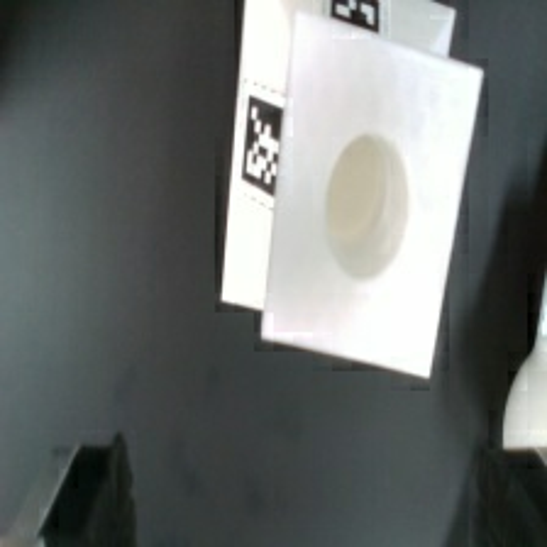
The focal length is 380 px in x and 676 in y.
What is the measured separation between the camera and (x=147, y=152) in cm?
17.2

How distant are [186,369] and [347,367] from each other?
8.1cm

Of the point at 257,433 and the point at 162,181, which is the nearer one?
the point at 162,181

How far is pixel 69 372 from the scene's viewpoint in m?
0.186

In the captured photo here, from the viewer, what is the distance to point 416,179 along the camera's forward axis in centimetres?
11.6

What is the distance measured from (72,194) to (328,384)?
131 millimetres

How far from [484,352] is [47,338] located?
8.50 inches

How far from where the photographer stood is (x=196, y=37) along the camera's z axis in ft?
0.544

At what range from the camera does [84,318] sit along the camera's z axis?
0.598 feet

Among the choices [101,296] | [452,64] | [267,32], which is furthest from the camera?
[101,296]

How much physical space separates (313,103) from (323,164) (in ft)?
0.034

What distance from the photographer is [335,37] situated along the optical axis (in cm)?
10.9

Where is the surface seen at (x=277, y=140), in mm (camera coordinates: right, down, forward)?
(0, -30, 159)

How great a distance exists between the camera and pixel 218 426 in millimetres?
196

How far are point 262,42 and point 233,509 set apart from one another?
133 millimetres

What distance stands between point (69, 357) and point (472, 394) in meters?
0.203

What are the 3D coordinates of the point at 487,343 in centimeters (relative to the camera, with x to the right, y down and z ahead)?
(10.7, 2.1, 19.9)

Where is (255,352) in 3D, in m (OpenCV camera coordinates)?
(-0.011, 0.023, 0.191)

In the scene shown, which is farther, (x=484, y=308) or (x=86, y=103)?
(x=484, y=308)

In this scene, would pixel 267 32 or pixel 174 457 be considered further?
pixel 174 457

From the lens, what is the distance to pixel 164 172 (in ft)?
0.571

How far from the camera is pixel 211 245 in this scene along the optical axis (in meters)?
0.181

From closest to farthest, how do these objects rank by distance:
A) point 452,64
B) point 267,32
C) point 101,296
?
point 452,64 < point 267,32 < point 101,296
